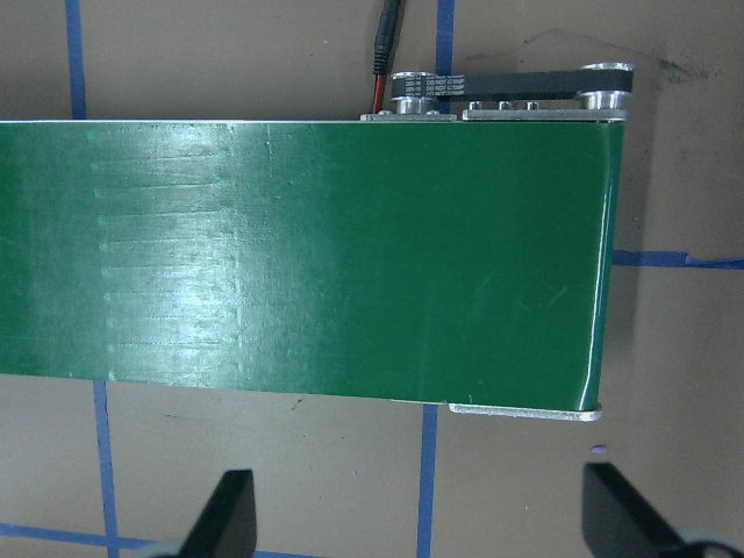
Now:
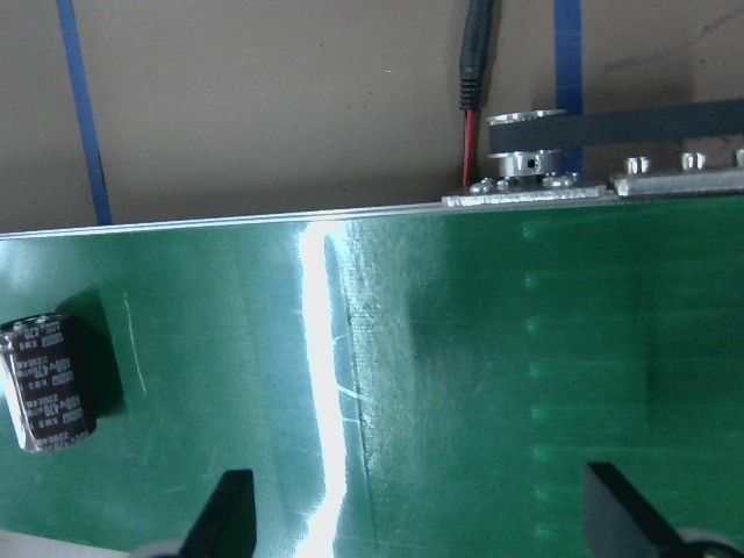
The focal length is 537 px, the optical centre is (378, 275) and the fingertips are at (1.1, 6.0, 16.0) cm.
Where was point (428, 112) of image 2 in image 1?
[350, 72]
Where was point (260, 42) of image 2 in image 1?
[231, 9]
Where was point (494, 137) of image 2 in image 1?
[394, 88]
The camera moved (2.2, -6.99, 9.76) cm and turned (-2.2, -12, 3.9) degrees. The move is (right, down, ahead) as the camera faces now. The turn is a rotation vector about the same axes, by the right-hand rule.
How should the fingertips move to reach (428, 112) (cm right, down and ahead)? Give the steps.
In image 1: (350, 72)
Lens distortion: small
Without the rotation = (350, 72) rotated by (2.2, 12, -3.9) degrees = (449, 45)
Shift in y = 45 - 112 = -67 px
Pixels from centre = 45 - 275 = -230 px
Depth = (focal length * move down - pixels from centre * move ahead) / shift = (537 * (-6.99) - (-230) * 9.76) / (-67) = (-3753.63 - (-2244.8)) / (-67) = -1508.83 / (-67) = 22.5 cm
Right of the camera = (x - centre x) * depth / focal length = (428 - 378) * 22.5 / 537 = 2.1 cm
Down from the camera = (y - centre y) * depth / focal length = (112 - 275) * 22.5 / 537 = -6.8 cm
From the fingertips = (right, down, depth) - fingertips = (2.1, -6.8, 22.5) - (1.1, 6.0, 16.0) = (1.0, -12.8, 6.5) cm
Would closing now pinch that exact spot? no
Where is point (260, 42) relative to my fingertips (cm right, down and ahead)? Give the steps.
In image 1: (231, 9)
Lens distortion: small
Without the rotation = (231, 9) rotated by (2.2, 12, -3.9) degrees = (327, 0)
Shift in x = 327 - 260 = 67 px
Pixels from centre = 327 - 378 = -51 px
Depth = (focal length * move right - pixels from centre * move ahead) / shift = (537 * 2.2 - (-51) * 9.76) / 67 = (1181.4 - (-497.76)) / 67 = 1679.16 / 67 = 25.1 cm
Right of the camera = (x - centre x) * depth / focal length = (260 - 378) * 25.1 / 537 = -5.5 cm
Down from the camera = (y - centre y) * depth / focal length = (42 - 275) * 25.1 / 537 = -10.9 cm
From the fingertips = (right, down, depth) - fingertips = (-5.5, -10.9, 25.1) - (1.1, 6.0, 16.0) = (-6.6, -16.9, 9.1) cm
Would closing now pinch that exact spot? no
